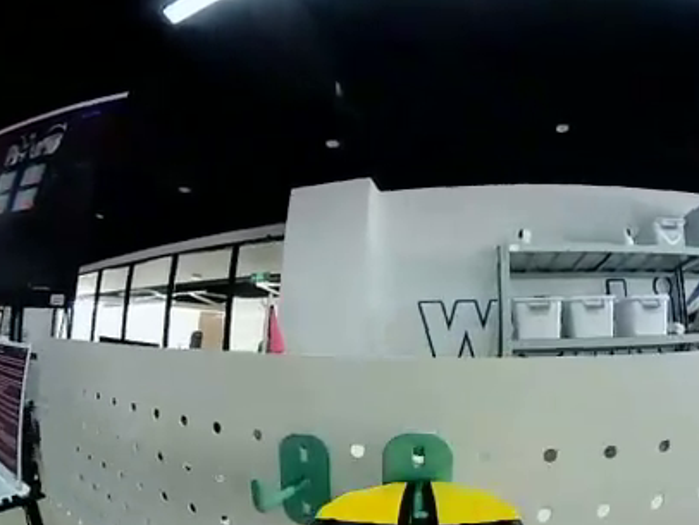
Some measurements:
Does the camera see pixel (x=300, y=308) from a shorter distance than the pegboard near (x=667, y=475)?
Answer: No.
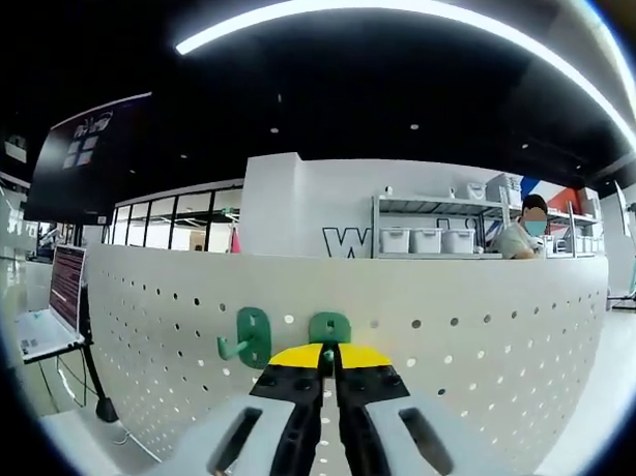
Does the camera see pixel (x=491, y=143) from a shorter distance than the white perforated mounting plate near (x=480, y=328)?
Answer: No.
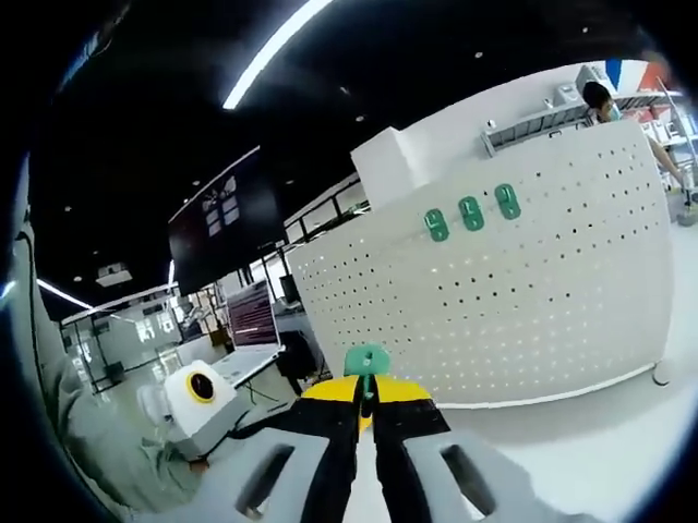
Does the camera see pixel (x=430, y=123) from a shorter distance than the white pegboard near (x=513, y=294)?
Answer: No.
